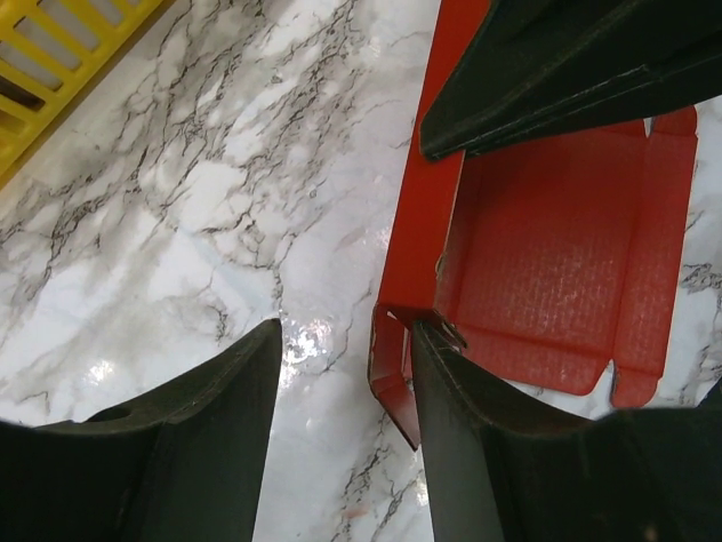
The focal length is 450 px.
Tell me the distance from the camera to the spot at pixel x=250, y=176.
=> Roughly 9.6 inches from the viewpoint.
Which one's further back, the spot at pixel x=391, y=29 or the spot at pixel x=510, y=95?
=> My answer is the spot at pixel x=391, y=29.
what depth is the bench at x=211, y=190 at
=> About 9.6 inches.
What's the distance to the paper box at x=566, y=237 from the camera position?
=> Around 8.9 inches.
The spot at pixel x=594, y=56 — depth?
=> Roughly 4.0 inches.
Can you measure the spot at pixel x=402, y=20 to the bench at x=211, y=190?
=> It comes to 5.6 inches.
